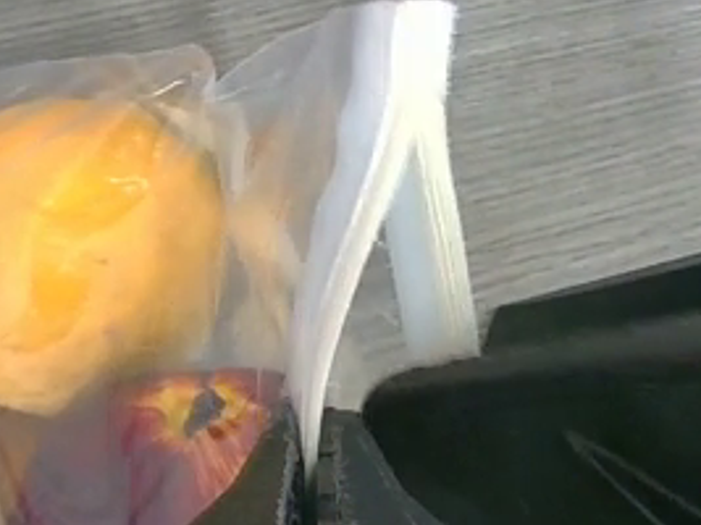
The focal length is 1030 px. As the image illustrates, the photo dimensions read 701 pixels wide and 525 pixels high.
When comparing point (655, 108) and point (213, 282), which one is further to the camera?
point (655, 108)

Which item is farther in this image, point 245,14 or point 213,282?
point 245,14

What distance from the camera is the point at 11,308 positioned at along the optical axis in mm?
199

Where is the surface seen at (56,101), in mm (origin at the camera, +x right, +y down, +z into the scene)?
(-61, -33, 214)

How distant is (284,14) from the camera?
253 mm

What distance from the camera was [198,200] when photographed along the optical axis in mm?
200

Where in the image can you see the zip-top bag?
[269,122]

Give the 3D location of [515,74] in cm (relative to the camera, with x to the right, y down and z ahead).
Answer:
(4.3, -4.9, 27.2)

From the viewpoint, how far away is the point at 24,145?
20.6 centimetres

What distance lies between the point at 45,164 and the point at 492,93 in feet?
0.40

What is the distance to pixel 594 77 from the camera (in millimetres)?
278

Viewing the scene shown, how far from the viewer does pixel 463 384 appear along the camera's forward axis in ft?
0.45

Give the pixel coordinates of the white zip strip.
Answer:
(382,177)

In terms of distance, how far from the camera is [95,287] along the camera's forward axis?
198mm

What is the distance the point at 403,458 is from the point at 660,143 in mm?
172

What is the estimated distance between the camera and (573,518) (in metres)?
0.13

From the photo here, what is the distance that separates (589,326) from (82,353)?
9.8cm
